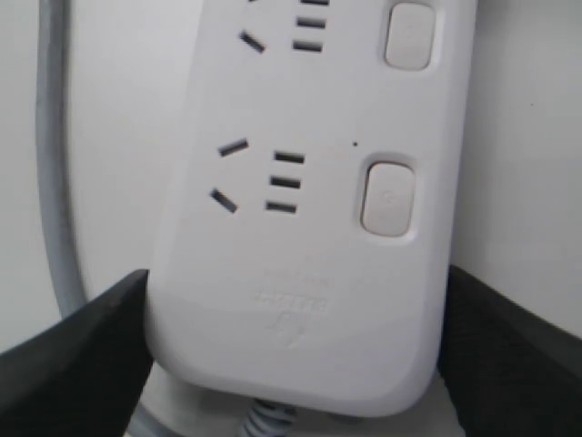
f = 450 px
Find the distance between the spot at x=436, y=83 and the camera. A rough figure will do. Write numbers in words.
one hundred eight millimetres
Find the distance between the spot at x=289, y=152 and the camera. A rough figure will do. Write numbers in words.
one hundred seven millimetres
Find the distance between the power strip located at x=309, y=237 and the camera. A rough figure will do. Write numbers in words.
one hundred three millimetres
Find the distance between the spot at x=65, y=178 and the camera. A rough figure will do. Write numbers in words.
one hundred forty-nine millimetres
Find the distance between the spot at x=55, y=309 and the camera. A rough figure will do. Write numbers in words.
one hundred forty-three millimetres
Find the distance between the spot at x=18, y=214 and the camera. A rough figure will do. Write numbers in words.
one hundred forty-eight millimetres
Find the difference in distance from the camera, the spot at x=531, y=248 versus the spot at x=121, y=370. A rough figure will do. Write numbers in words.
forty millimetres
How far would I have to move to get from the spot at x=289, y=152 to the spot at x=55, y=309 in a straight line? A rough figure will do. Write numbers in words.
ninety-four millimetres
